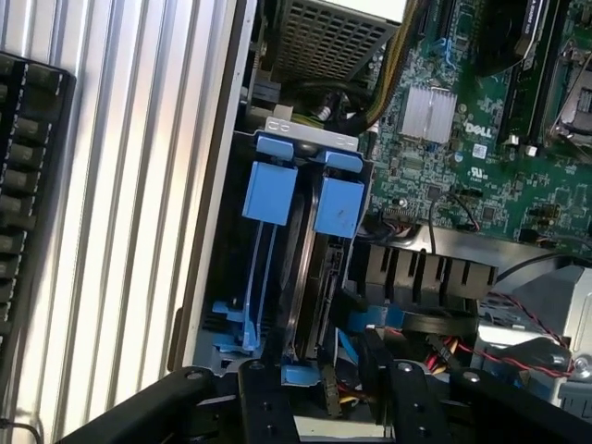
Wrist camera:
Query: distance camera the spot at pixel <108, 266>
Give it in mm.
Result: 318 mm
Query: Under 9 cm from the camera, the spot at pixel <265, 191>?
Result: no
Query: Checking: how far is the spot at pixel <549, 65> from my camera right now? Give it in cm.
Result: 32.6 cm
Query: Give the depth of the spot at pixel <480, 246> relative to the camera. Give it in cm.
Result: 35.2 cm
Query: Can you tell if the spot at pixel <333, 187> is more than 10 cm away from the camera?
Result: yes
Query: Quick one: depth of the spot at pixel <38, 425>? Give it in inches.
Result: 12.6 in
